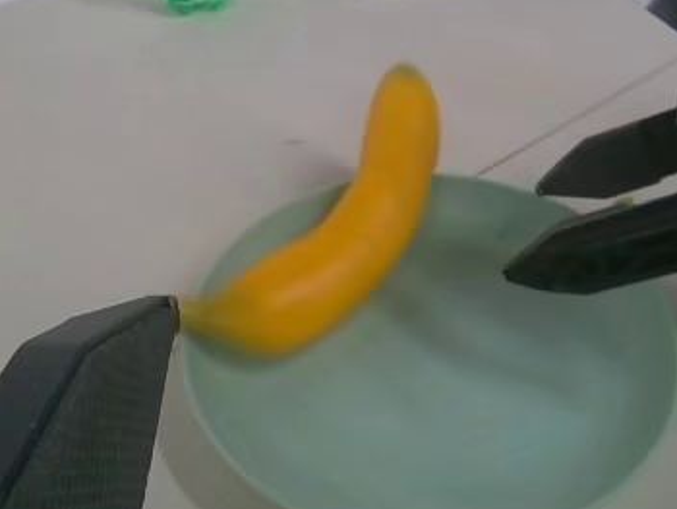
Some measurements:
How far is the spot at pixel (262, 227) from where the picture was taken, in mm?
352 millimetres
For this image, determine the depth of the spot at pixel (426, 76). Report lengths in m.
0.489 metres
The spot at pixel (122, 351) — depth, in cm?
8.4 centimetres
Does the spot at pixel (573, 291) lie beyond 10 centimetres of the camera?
Yes
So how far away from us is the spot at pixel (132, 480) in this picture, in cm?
8.6 centimetres
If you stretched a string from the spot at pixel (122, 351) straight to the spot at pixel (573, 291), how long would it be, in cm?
21.5 centimetres
